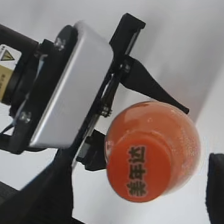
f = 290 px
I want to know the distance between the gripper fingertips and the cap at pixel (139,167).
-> 0.6 cm.
